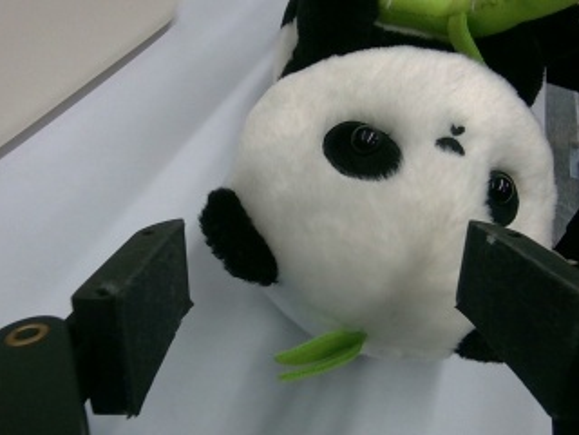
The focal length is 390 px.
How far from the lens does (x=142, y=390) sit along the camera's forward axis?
0.240 feet

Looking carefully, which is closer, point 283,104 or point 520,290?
point 520,290

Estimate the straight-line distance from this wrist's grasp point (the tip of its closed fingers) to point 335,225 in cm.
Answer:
1.4

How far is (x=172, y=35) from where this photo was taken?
327 millimetres

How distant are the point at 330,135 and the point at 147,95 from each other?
195 millimetres

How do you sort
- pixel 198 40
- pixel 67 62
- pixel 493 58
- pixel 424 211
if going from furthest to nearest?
pixel 198 40, pixel 67 62, pixel 493 58, pixel 424 211

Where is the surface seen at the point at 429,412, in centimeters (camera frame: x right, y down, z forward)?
(6.5, 9.0, 18.1)

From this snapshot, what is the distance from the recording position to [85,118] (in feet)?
0.858

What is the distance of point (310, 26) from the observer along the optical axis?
0.180 metres

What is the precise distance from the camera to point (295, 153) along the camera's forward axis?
0.136 metres

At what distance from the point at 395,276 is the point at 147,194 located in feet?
0.534

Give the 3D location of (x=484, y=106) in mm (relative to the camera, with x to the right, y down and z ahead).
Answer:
(64, -37, 129)

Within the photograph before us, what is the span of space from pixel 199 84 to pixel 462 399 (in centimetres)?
26.4

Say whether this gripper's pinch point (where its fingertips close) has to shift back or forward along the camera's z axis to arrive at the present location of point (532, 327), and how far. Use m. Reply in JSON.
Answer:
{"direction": "back", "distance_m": 0.041}

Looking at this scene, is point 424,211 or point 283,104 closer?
point 424,211

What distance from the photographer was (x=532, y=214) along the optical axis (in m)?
0.140

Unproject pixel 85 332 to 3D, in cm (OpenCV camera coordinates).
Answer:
(-3.5, 2.0, 6.7)

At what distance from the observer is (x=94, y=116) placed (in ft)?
0.864

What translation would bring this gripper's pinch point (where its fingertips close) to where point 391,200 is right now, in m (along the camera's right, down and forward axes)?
(0.022, -0.013, 0.008)

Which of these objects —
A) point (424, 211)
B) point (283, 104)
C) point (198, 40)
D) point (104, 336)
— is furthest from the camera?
point (198, 40)

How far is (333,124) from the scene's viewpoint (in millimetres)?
138

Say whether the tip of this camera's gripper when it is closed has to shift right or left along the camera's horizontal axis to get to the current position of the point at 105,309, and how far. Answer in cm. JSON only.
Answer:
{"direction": "left", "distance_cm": 4.0}

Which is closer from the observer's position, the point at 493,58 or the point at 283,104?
the point at 283,104

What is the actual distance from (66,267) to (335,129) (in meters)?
0.156

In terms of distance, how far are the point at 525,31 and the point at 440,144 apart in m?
0.093

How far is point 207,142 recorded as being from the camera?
262 millimetres

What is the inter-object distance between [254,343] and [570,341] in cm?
14.6
